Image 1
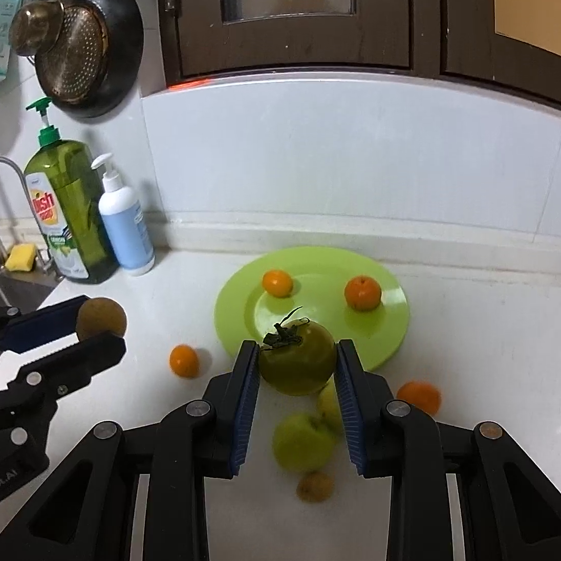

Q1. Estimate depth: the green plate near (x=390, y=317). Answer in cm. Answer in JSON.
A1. {"estimate_cm": 33.4}

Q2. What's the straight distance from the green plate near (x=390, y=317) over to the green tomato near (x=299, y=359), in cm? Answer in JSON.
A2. {"estimate_cm": 25.4}

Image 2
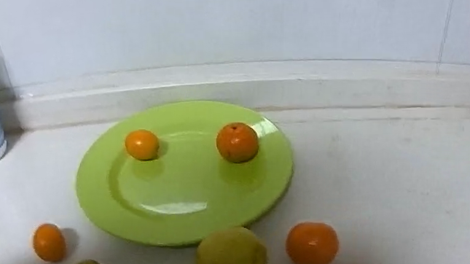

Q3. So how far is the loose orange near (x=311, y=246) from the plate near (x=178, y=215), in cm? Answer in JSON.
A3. {"estimate_cm": 12.7}

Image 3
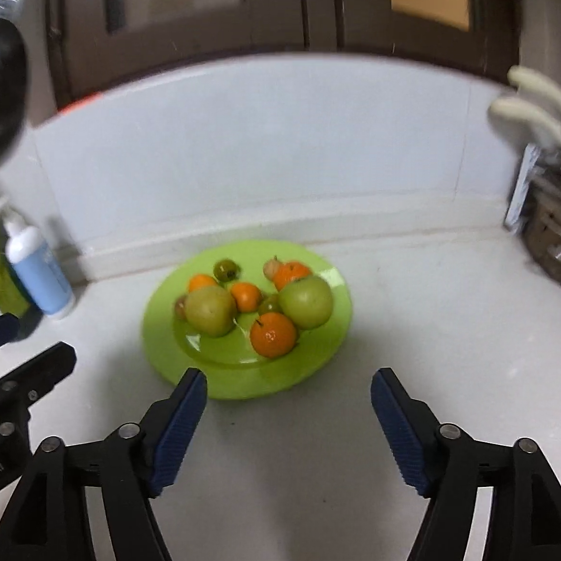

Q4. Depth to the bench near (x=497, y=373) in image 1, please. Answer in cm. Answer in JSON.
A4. {"estimate_cm": 27.5}

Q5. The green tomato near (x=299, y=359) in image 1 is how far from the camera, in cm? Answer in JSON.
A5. {"estimate_cm": 10.2}

